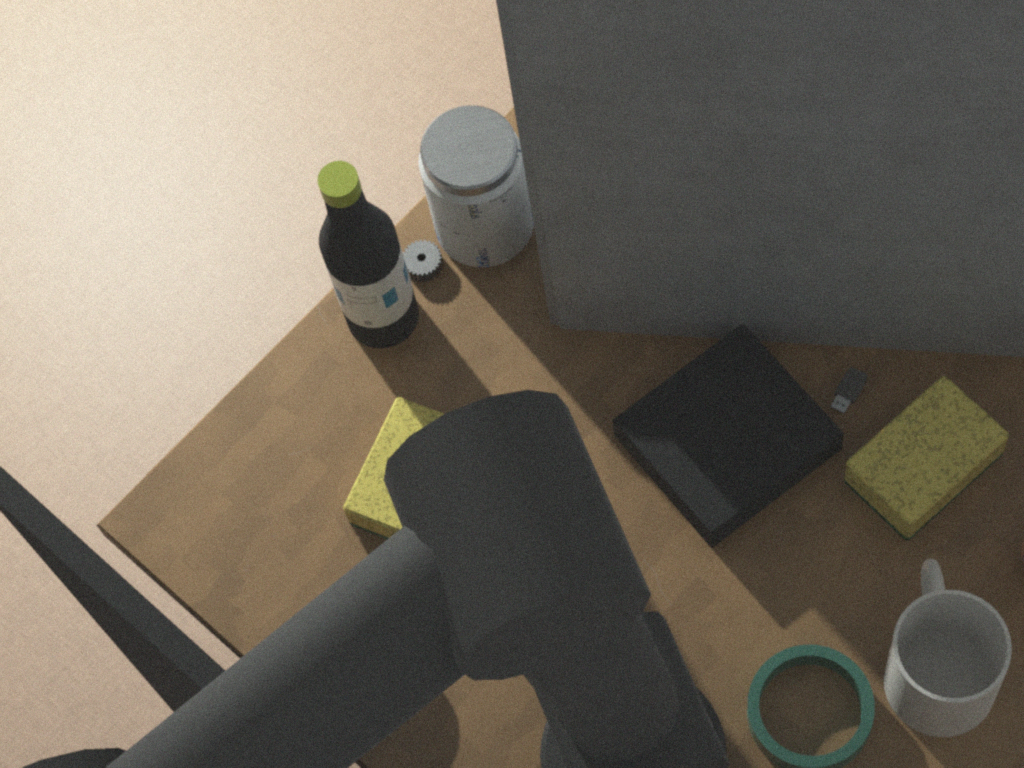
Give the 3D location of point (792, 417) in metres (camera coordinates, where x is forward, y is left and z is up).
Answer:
(1.699, -0.217, -0.026)

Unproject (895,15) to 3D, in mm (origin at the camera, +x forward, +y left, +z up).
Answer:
(1322, -231, 222)

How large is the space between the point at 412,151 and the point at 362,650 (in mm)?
1513

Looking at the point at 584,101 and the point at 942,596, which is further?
the point at 942,596

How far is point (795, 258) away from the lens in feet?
5.340

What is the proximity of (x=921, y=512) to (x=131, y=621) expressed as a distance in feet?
1.939

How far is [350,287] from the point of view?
1693 millimetres

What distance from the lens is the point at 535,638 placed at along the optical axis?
1.105m

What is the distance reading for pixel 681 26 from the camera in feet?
4.455

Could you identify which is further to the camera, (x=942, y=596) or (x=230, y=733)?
(x=942, y=596)

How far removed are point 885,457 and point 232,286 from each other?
104.4 cm

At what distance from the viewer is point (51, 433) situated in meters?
2.455

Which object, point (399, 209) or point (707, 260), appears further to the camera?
point (399, 209)

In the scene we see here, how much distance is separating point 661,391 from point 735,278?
0.369 ft

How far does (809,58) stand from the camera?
1.376 meters

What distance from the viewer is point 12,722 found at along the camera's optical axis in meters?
2.323

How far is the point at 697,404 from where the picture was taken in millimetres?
1711
